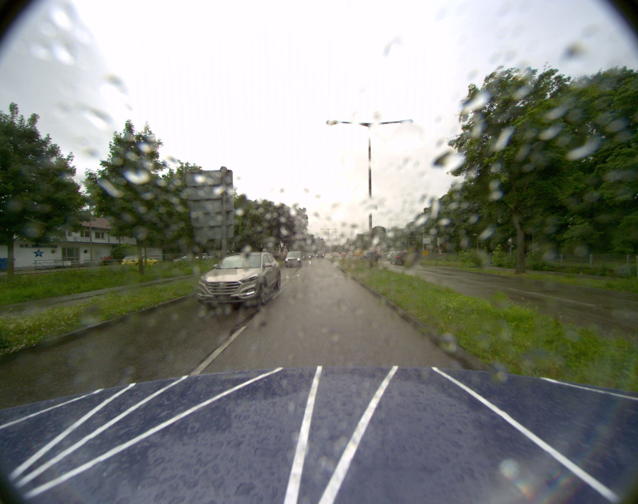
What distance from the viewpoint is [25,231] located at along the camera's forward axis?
46.3 ft

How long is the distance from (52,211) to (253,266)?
53.3 ft

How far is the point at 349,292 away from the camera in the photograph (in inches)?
350

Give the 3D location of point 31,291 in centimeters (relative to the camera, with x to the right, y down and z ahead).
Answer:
(-1068, 138, 830)

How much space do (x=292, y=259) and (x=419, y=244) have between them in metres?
53.8

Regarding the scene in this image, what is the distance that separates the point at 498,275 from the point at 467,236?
34.6m

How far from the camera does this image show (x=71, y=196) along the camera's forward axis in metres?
15.8

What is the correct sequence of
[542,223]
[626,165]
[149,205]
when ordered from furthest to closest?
[542,223] > [626,165] > [149,205]

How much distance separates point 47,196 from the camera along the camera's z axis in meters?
13.5

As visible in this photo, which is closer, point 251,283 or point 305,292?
point 251,283

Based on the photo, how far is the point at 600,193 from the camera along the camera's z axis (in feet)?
70.3

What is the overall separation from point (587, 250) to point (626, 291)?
26.2 m

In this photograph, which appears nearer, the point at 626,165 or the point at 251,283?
the point at 251,283

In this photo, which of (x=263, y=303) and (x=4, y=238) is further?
(x=4, y=238)

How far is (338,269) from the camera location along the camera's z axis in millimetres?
20420

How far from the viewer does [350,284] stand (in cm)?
1108

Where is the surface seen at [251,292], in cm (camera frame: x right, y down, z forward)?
(-191, 105, 620)

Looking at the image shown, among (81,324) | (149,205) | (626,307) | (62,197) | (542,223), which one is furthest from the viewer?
(542,223)

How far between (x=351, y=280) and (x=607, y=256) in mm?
28376

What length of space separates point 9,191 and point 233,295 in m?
16.0

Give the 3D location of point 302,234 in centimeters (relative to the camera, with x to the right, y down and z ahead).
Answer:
(-419, -492, 5418)

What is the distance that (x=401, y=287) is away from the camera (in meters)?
7.84

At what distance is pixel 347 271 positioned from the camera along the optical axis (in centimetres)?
1573
